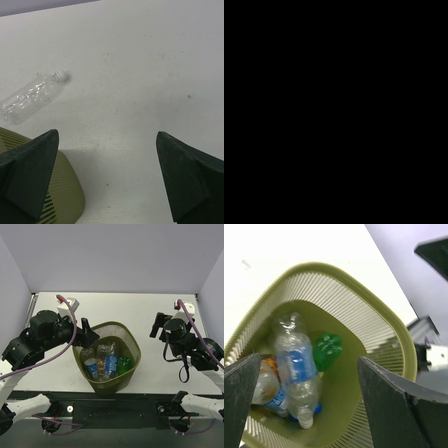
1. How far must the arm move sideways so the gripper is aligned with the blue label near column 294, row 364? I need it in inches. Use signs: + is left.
1.4
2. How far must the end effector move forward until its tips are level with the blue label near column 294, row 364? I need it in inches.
4.3
